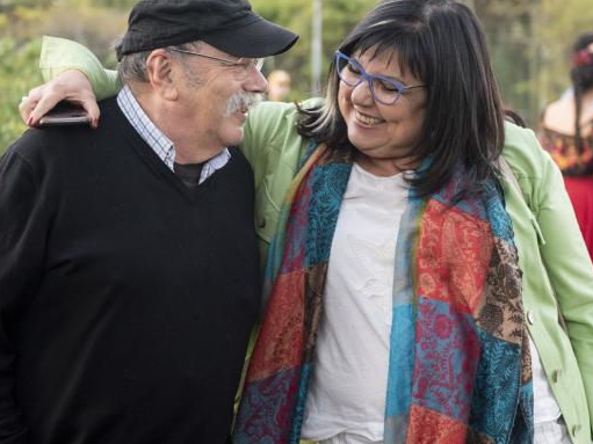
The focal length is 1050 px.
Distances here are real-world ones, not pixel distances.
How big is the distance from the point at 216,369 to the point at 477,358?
0.59m

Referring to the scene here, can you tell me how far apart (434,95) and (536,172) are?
324mm

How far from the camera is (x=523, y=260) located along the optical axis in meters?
2.46

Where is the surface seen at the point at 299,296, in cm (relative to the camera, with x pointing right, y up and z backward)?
(1, -17, -243)

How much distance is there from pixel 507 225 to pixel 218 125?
27.7 inches

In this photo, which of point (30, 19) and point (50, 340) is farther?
point (30, 19)

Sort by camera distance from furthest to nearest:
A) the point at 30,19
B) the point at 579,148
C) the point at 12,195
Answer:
the point at 30,19, the point at 579,148, the point at 12,195

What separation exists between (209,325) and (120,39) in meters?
0.71

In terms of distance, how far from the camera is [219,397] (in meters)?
2.37

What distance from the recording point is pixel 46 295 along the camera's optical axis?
7.20 ft

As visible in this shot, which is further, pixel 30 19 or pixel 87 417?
pixel 30 19

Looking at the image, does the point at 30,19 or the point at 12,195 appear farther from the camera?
the point at 30,19

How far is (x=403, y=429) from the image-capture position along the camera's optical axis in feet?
7.81

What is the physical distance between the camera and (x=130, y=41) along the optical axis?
2.36m

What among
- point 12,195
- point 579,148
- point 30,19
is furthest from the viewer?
point 30,19

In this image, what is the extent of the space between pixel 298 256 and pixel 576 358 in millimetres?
738

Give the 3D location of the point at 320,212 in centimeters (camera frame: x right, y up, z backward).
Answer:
(6, 2, -247)

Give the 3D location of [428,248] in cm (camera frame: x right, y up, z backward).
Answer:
(30, -6, -239)

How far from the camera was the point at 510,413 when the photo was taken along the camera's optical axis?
235 cm

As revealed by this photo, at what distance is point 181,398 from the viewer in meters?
2.28

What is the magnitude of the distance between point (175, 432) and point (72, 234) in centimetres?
49

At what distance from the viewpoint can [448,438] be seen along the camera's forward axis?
2359 millimetres

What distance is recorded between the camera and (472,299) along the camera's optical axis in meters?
2.36
